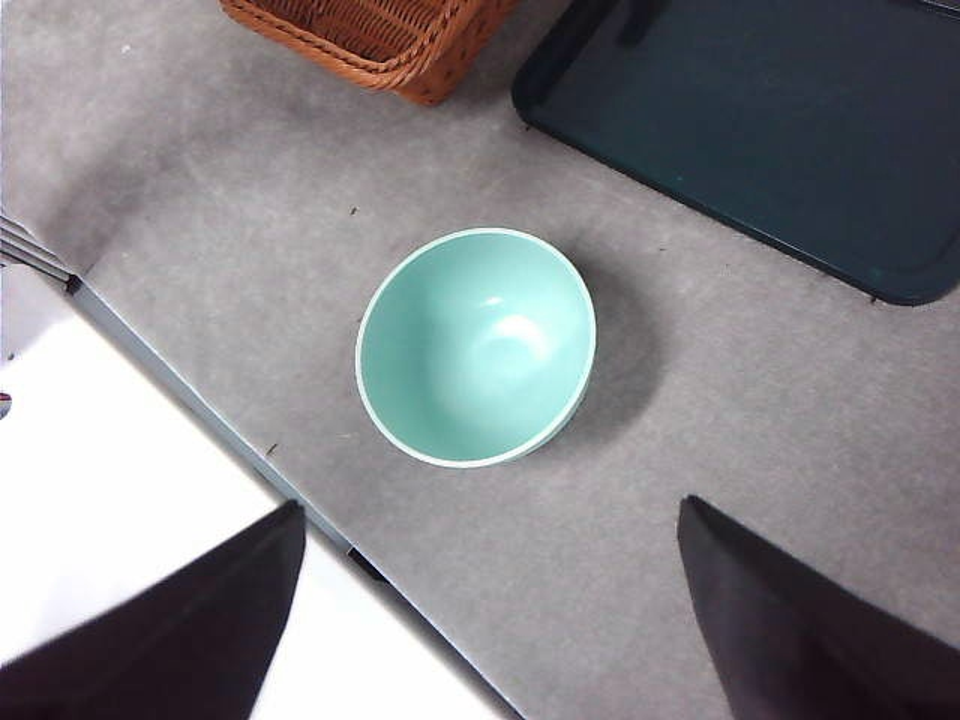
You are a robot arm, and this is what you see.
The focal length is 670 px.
* **the pale green bowl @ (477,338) z distance from camera:** 37.7 cm.
* **the pale green bowl offset from gripper (L/R):** 0.8 cm left.
